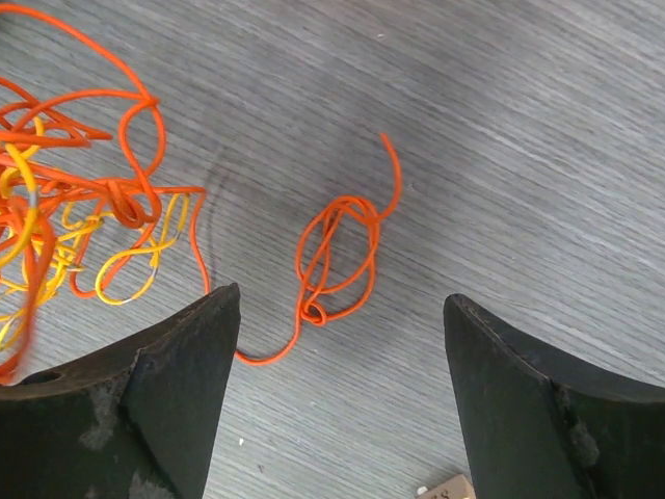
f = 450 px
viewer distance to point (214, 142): 17.2 centimeters
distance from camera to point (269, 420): 19.1 centimeters
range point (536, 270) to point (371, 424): 9.2 centimeters
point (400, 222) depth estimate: 17.1 centimeters
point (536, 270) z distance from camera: 16.9 centimeters
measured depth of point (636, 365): 17.3 centimeters
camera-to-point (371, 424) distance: 18.7 centimeters
